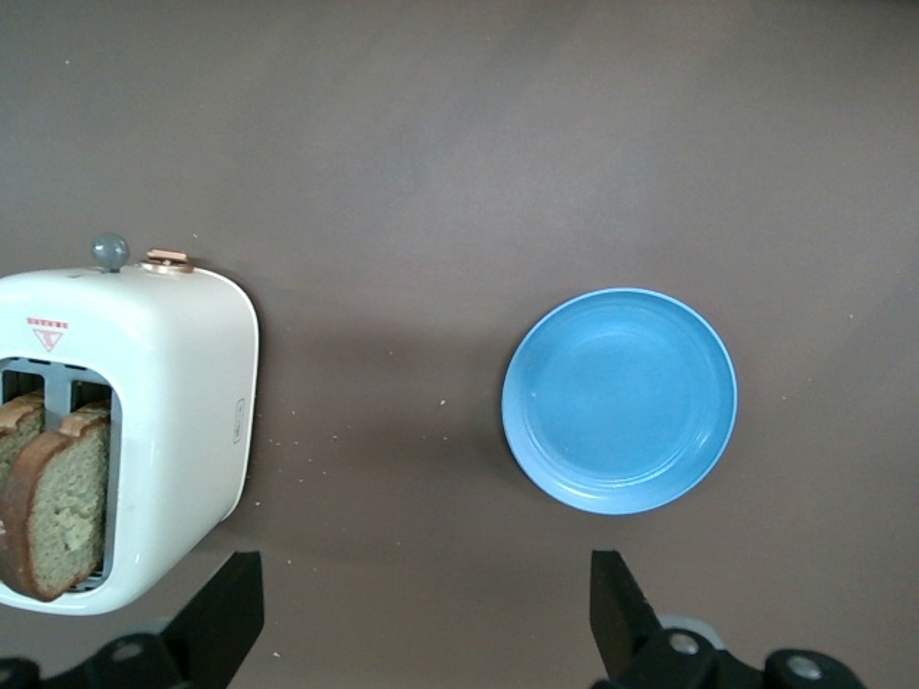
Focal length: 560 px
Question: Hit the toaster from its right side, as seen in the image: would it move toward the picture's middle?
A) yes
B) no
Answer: B

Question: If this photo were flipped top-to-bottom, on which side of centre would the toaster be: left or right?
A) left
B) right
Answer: A

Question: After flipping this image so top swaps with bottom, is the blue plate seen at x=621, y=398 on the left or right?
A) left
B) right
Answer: B

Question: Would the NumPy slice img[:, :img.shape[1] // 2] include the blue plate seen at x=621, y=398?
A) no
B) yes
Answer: A

